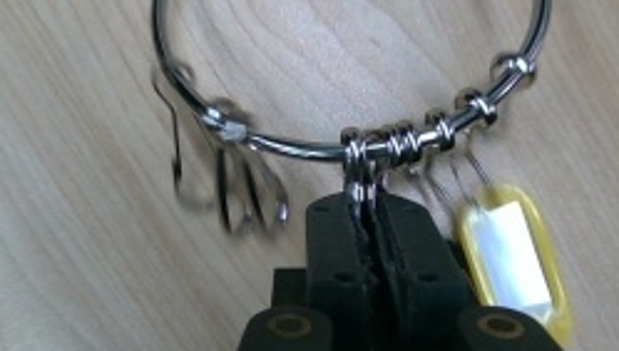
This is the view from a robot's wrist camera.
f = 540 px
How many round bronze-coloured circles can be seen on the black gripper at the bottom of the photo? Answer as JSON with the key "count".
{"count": 2}
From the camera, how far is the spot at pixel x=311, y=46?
Roughly 5.6 inches
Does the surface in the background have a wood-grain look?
Yes, the surface has a light wood-grain look.
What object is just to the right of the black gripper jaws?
A yellow tag with a white centre is just to the right of the black gripper jaws.
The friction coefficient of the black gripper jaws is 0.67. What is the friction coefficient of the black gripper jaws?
It is 0.67.
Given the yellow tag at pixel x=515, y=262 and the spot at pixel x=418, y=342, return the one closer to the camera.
The spot at pixel x=418, y=342
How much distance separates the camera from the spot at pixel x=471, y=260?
Roughly 5.1 inches
